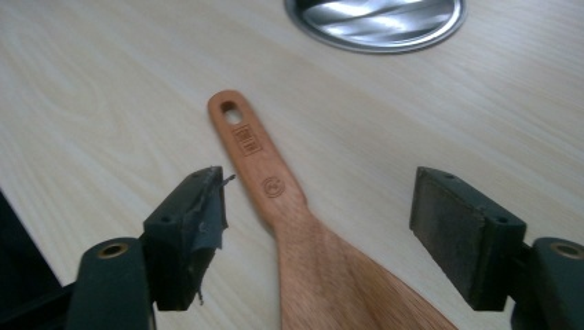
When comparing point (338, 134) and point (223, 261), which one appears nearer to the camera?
point (223, 261)

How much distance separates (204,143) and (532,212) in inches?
7.04

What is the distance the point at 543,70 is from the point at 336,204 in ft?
0.57

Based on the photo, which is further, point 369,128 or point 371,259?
point 369,128

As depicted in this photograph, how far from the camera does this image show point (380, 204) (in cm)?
15.4

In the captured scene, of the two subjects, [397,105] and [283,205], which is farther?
[397,105]

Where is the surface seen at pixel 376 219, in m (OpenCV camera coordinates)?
(0.043, 0.027, 0.150)

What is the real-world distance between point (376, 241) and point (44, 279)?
0.16m

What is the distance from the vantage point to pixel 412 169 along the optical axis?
0.537ft

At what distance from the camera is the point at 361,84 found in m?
0.20

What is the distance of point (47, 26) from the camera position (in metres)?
0.25

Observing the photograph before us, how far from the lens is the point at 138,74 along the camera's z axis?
212 millimetres

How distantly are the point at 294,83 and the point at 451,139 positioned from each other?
0.339ft

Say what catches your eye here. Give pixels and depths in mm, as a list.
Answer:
- wooden spatula [288, 206]: 143 mm

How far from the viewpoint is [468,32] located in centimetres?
22.3

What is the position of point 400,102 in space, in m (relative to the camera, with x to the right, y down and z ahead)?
(0.069, -0.039, 0.189)

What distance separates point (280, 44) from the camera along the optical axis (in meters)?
0.22

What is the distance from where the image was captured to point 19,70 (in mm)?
220
